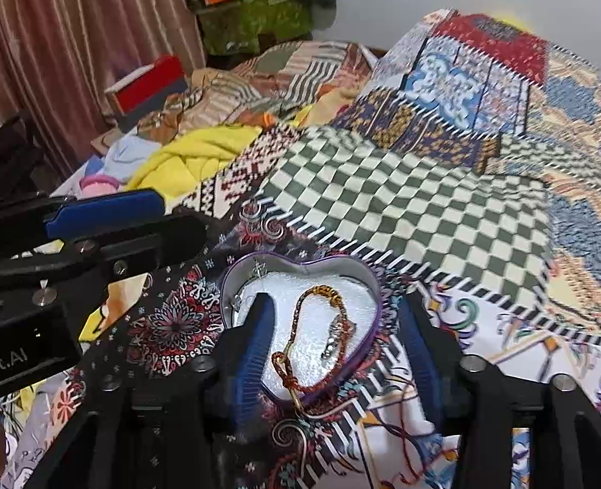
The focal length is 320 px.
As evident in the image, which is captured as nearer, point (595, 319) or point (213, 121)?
point (595, 319)

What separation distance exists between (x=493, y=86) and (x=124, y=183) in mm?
737

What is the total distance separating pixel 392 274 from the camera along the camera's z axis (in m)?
0.217

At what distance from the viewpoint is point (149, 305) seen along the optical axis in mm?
244

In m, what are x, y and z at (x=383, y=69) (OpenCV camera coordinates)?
(0.142, -0.309, 0.493)

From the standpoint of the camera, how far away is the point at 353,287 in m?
0.197

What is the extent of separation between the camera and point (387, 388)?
17.9cm

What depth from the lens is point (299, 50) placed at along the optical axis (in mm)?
920

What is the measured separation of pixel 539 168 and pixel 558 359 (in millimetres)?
245

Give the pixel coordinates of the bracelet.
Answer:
(294, 332)

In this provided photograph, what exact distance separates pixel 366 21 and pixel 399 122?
1260 mm

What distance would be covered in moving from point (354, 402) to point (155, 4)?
71.44 inches

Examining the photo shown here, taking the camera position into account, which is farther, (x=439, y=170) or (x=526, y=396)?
(x=439, y=170)

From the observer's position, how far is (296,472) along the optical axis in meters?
0.153

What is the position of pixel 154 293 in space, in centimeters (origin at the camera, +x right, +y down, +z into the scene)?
(-12.9, 4.4, 25.8)

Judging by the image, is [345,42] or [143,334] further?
[345,42]

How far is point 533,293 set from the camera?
0.569ft

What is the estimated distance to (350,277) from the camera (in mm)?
202
